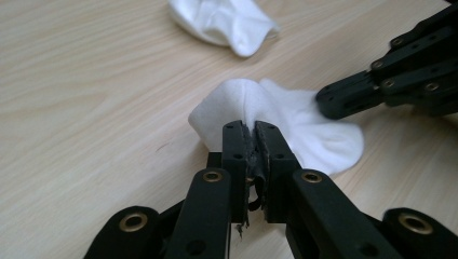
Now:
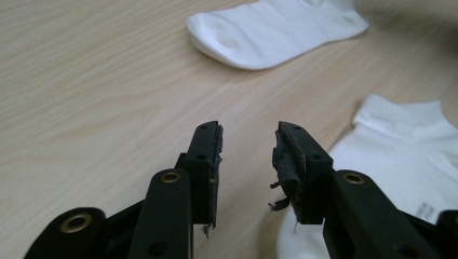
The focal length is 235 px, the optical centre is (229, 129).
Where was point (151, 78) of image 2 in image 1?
[102, 67]
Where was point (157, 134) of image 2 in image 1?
[101, 120]
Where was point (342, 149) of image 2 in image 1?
hidden
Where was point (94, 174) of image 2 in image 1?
[31, 155]
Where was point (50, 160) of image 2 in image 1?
out of view
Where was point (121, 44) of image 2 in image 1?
[75, 34]
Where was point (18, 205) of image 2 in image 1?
out of view
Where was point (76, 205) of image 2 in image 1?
[6, 184]
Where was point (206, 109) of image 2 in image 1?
[153, 99]
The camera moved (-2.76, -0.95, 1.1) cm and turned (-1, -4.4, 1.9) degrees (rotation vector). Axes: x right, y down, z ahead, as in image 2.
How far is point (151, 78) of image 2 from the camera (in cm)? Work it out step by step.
Match in image 1: (102, 67)
Lens distortion: small
Without the rotation = (102, 67) rotated by (1, 4.4, -1.9) degrees = (122, 69)
Parallax in x = 122 - 151 = -29 px
Pixels from centre = 122 - 229 = -107 px
Depth = (focal length * move right - pixels from centre * move ahead) / parallax = (235 * (-2.76) - (-107) * 1.1) / (-29) = (-648.6 - (-117.7)) / (-29) = -530.9 / (-29) = 18.3 cm
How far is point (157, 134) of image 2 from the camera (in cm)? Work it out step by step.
Match in image 1: (101, 120)
Lens distortion: small
Without the rotation = (101, 120) rotated by (1, 4.4, -1.9) degrees = (123, 120)
Parallax in x = 123 - 157 = -34 px
Pixels from centre = 123 - 229 = -106 px
Depth = (focal length * move right - pixels from centre * move ahead) / parallax = (235 * (-2.76) - (-106) * 1.1) / (-34) = (-648.6 - (-116.6)) / (-34) = -532 / (-34) = 15.6 cm
